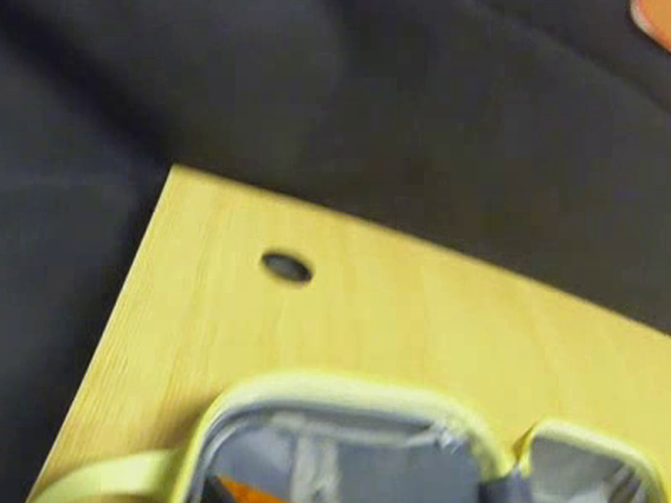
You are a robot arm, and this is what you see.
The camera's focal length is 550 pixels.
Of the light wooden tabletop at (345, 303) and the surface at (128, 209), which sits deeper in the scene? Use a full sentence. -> Between the surface at (128, 209) and the light wooden tabletop at (345, 303), the one that lies farther from the camera is the surface at (128, 209).
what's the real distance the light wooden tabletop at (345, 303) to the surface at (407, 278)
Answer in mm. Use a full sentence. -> The Euclidean distance from the light wooden tabletop at (345, 303) to the surface at (407, 278) measures 111 millimetres.
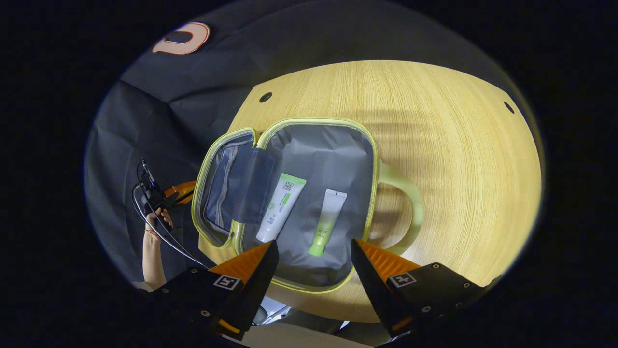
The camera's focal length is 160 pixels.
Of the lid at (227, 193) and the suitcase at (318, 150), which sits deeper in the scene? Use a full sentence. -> Between the suitcase at (318, 150) and the lid at (227, 193), the one that lies farther from the camera is the lid.
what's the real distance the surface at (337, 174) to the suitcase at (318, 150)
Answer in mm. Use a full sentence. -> The Euclidean distance from the surface at (337, 174) to the suitcase at (318, 150) measures 71 millimetres.
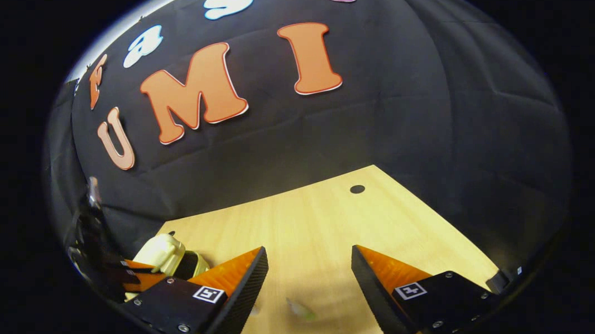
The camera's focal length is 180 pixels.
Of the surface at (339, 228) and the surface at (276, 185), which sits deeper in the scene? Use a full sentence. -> Between the surface at (276, 185) and the surface at (339, 228), the one that lies farther from the camera is the surface at (276, 185).
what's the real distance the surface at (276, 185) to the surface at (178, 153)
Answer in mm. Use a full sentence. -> The Euclidean distance from the surface at (276, 185) to the surface at (178, 153) measures 406 millimetres.
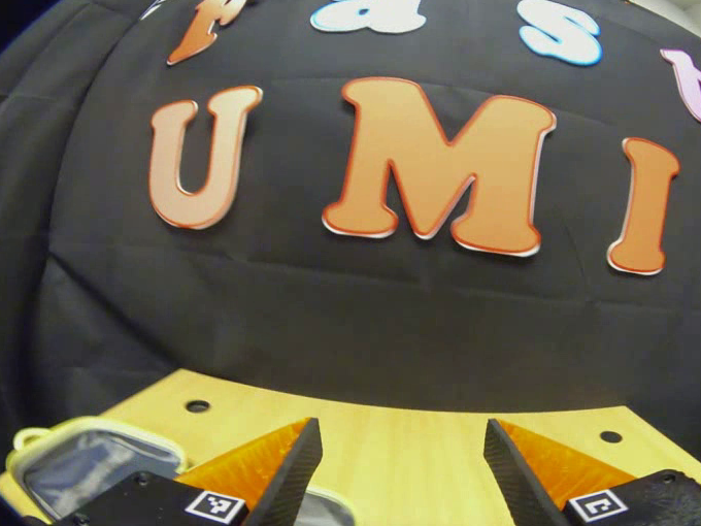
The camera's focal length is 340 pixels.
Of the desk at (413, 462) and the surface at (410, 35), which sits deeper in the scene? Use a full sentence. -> Between the surface at (410, 35) and the desk at (413, 462), the one that lies farther from the camera is the surface at (410, 35).
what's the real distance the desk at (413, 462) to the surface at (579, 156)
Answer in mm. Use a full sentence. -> The Euclidean distance from the desk at (413, 462) to the surface at (579, 156) measures 679 millimetres.
